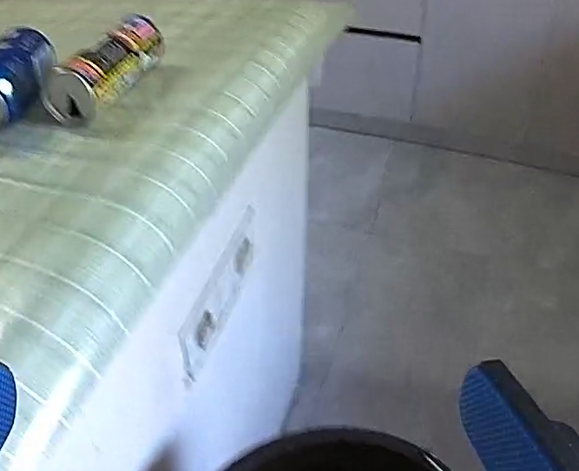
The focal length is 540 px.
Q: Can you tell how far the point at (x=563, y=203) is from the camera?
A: Approx. 1.65 m
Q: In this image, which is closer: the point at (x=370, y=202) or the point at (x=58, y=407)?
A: The point at (x=58, y=407)
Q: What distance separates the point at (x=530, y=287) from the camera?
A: Approx. 1.38 m
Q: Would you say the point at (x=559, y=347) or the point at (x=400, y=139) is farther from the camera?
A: The point at (x=400, y=139)
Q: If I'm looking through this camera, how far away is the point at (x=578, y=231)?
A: Approx. 1.54 m
